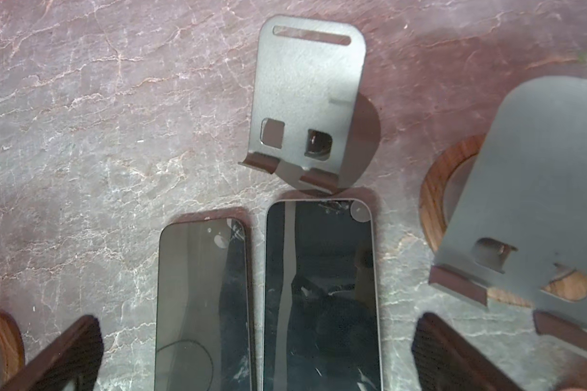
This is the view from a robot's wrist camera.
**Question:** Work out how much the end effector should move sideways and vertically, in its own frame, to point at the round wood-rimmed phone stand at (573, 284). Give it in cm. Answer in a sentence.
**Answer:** The alignment correction needed for the round wood-rimmed phone stand at (573, 284) in the gripper frame is 13.8 centimetres right and 2.2 centimetres down.

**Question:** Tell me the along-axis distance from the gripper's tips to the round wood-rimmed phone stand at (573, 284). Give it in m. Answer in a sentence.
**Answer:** The forward offset of the round wood-rimmed phone stand at (573, 284) from the gripper's fingertips along the gripper's axis is 0.036 metres.

